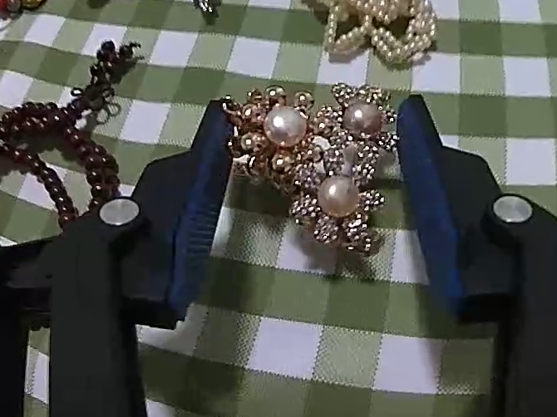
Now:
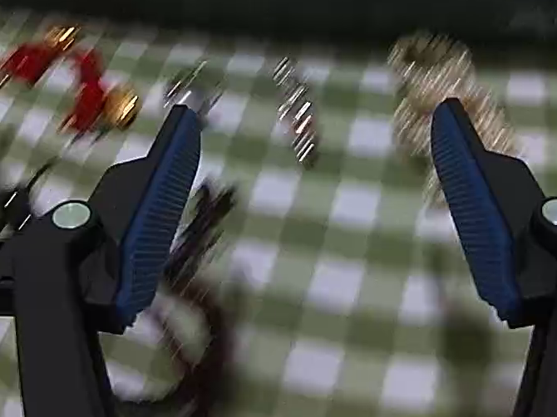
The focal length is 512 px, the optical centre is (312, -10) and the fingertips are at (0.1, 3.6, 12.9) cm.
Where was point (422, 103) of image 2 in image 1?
out of view
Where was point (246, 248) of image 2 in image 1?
[141, 105]
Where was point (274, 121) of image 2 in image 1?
out of view
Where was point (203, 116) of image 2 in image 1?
out of view
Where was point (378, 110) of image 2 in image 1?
out of view
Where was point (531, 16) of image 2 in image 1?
out of view
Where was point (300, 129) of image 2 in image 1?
out of view
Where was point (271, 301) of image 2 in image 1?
[165, 151]
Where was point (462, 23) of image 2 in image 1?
out of view
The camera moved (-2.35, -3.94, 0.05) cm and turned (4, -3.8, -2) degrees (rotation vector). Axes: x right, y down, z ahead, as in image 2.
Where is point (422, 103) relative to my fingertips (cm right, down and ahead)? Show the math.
Match in image 1: out of view, so can't triangulate
Depth ≈ 17.3 cm
Right of the camera ≈ 3.9 cm
Down from the camera ≈ 4.0 cm
From the fingertips = (right, down, depth) - fingertips = (3.9, 4.0, 17.3) - (0.1, 3.6, 12.9) = (3.8, 0.4, 4.4) cm
Between the fingers? no
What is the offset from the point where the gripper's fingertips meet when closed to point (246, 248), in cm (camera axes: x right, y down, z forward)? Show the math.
Match in image 1: (141, 105)
Lens distortion: too large to triangulate
Depth ≈ 15.2 cm
Right of the camera ≈ -2.2 cm
Down from the camera ≈ 8.5 cm
From the fingertips = (right, down, depth) - fingertips = (-2.2, 8.5, 15.2) - (0.1, 3.6, 12.9) = (-2.3, 4.9, 2.3) cm
Between the fingers? no
